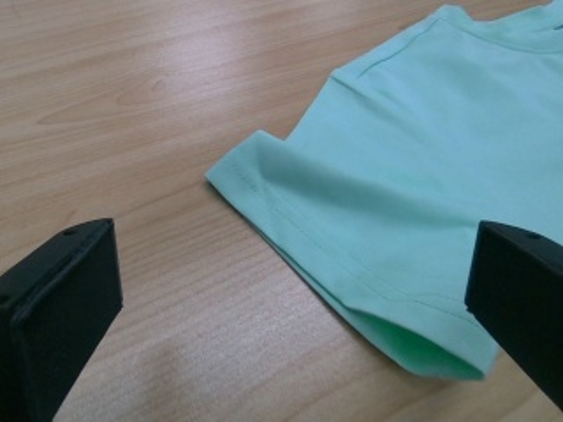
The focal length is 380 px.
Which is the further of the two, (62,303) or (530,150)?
(530,150)

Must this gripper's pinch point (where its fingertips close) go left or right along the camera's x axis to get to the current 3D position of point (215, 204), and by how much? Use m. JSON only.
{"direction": "left", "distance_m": 0.032}

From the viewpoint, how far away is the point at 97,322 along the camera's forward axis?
7.7cm

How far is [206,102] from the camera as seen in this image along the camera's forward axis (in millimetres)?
197

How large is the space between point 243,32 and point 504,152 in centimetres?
16.0

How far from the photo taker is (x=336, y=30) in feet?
0.787

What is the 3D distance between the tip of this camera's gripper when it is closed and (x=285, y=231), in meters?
0.044

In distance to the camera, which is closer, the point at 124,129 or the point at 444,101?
the point at 124,129

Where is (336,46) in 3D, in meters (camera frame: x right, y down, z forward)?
(0.033, -0.099, 0.231)

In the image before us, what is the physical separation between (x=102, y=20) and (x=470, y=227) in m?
0.239

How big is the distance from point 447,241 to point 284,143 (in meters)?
0.081

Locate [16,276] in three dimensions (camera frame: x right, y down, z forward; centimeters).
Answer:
(-4.5, 1.1, 6.2)

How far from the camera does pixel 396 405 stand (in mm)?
126

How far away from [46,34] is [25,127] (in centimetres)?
7.9

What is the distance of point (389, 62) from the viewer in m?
0.221

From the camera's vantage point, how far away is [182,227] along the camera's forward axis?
6.13 inches

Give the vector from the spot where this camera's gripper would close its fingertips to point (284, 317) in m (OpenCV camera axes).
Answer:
(-0.002, 0.031, 0.025)

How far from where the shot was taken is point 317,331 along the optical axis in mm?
137

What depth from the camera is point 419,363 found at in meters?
0.133

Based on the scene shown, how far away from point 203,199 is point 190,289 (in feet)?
0.135

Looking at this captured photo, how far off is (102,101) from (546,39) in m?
0.258

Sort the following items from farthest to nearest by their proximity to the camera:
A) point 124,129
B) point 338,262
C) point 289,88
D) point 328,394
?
point 289,88 → point 124,129 → point 338,262 → point 328,394

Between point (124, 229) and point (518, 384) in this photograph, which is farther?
point (124, 229)

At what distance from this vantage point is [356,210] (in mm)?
167

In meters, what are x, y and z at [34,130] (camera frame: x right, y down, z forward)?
(-0.121, -0.039, 0.179)

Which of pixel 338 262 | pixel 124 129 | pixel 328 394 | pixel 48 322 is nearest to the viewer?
pixel 48 322

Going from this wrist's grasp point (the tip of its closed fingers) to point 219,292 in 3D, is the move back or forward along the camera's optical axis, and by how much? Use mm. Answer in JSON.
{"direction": "forward", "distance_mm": 28}
